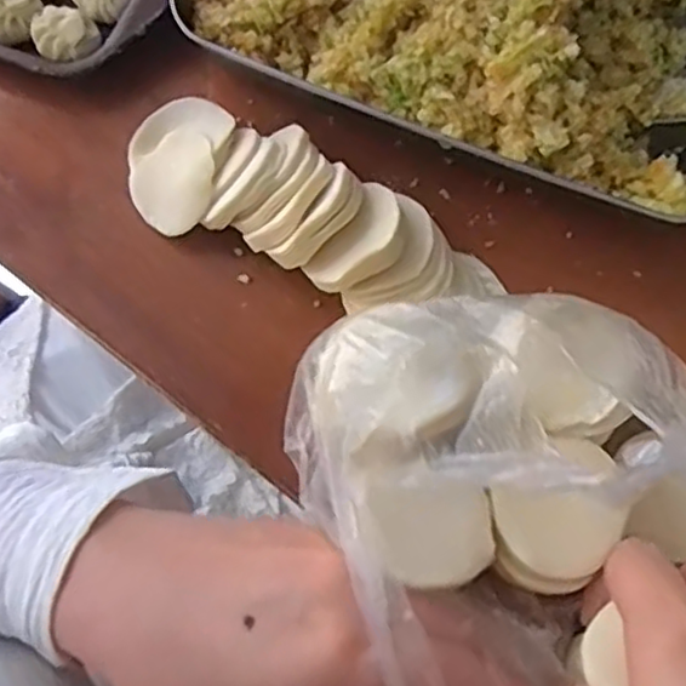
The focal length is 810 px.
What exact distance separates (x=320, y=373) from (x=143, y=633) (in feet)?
0.332

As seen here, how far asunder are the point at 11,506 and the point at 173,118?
17.9cm

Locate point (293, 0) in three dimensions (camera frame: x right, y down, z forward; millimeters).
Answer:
(-22, -150, 339)

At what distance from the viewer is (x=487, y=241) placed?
361mm

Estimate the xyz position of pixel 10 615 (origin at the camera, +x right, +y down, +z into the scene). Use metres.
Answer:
(-0.113, 0.090, 0.286)

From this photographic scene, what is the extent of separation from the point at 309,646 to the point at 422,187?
0.200 meters

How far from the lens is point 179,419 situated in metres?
0.616

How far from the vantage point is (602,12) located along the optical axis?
353 millimetres

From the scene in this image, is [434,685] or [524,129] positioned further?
[524,129]

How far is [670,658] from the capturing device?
9.53 inches

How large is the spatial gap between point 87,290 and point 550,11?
0.233 meters

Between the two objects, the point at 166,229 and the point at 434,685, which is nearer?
the point at 434,685

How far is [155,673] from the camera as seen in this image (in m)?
0.273

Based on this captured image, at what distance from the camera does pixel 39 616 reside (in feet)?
0.931

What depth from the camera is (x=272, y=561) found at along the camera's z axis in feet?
0.942

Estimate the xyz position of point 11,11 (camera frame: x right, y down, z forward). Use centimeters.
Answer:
(-16.0, -16.0, 36.9)

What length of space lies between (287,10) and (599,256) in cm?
17.5

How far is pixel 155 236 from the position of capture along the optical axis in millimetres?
363

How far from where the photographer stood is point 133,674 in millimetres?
274

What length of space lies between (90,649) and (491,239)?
0.224m
